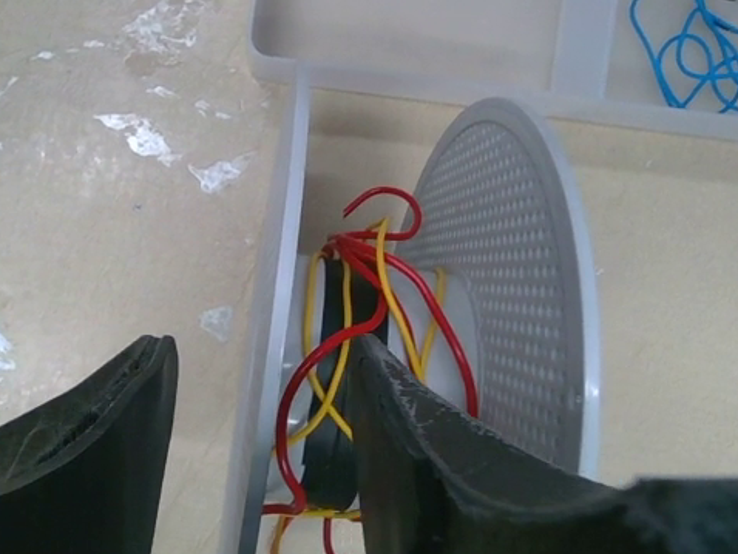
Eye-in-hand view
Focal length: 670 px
> How far is the grey-white perforated spool at <505, 235> from the end of the gripper fingers, in cm? Leave out the unit.
7.4
